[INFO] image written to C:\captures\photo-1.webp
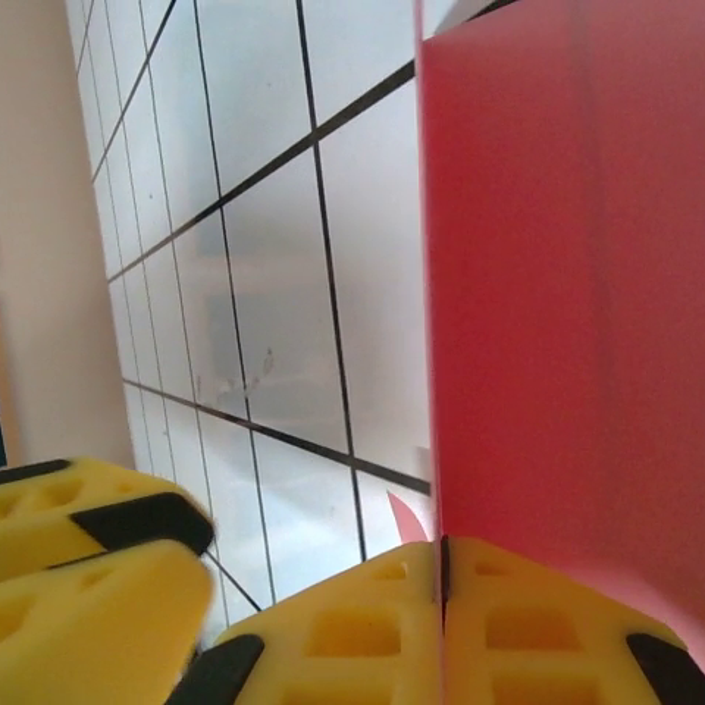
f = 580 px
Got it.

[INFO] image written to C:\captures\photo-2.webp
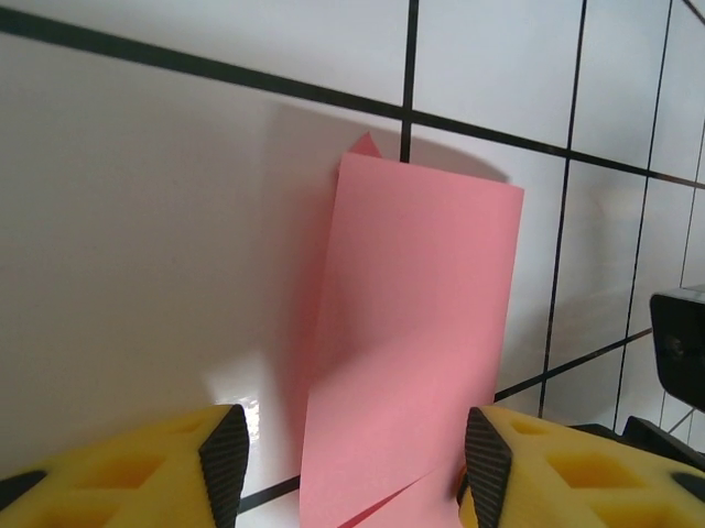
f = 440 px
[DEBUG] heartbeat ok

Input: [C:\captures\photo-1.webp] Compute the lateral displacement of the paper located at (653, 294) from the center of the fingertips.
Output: 3.2 centimeters to the right, approximately.
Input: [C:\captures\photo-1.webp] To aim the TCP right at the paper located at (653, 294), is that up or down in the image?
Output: That's a move up.
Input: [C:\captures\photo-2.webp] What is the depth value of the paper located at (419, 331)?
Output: 13.3 centimeters or so.
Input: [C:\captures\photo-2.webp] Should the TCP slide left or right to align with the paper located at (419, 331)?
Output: Pretty sure it's right.
